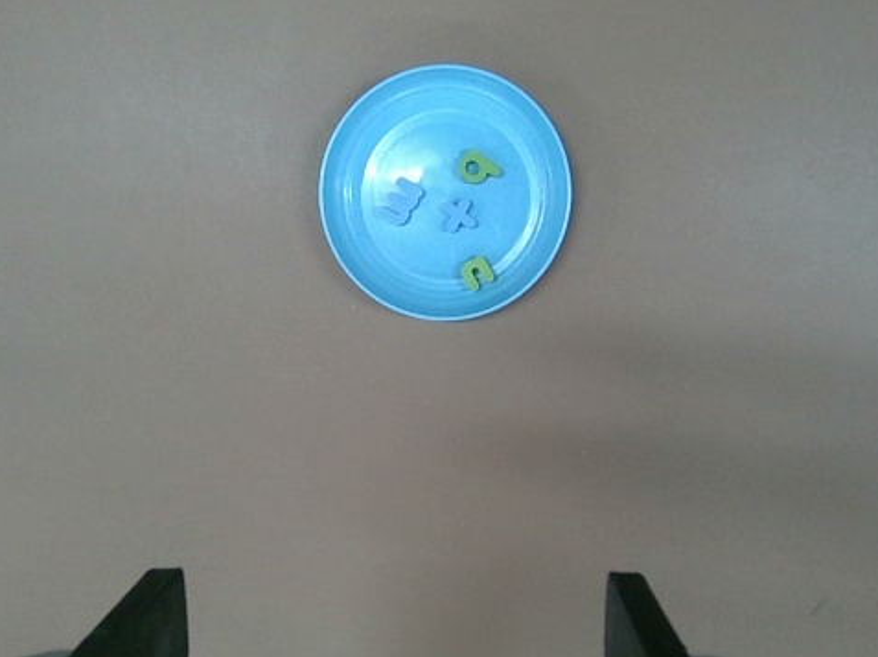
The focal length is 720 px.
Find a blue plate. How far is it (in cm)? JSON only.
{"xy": [444, 173], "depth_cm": 57.8}
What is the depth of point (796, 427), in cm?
61.7
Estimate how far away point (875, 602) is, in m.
0.64
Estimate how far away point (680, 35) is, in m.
0.56
